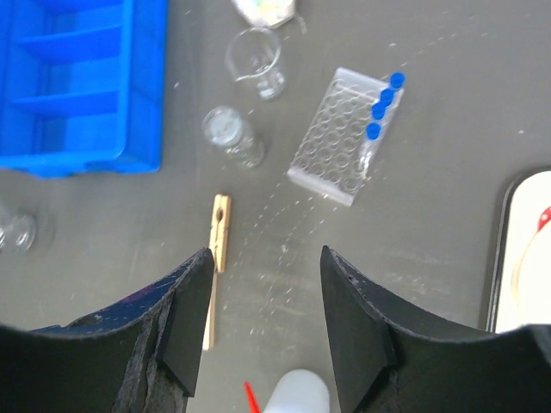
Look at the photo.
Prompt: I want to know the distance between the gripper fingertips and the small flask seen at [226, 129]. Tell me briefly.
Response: That's about 21.1 centimeters.

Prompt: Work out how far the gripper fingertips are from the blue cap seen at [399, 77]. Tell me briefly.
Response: Estimated at 23.9 centimeters.

